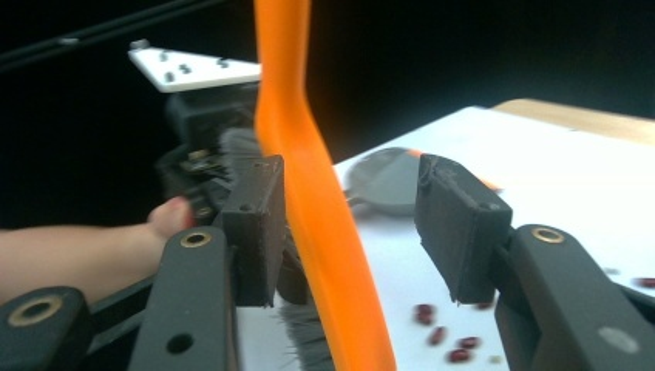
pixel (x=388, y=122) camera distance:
112 centimetres.
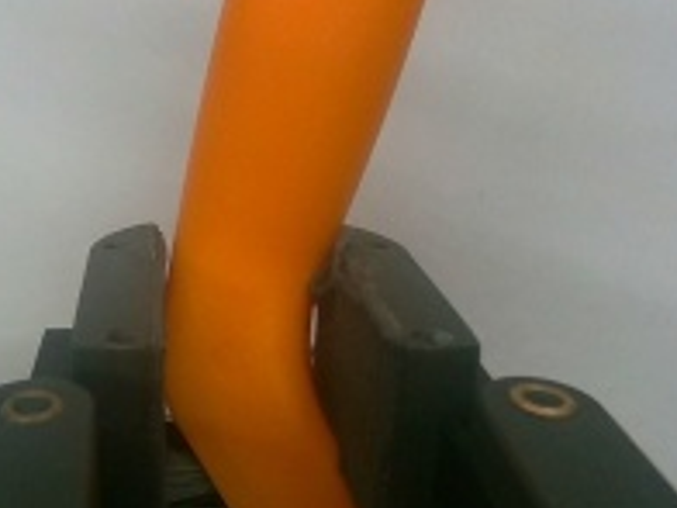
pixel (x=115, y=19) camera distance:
16 centimetres.
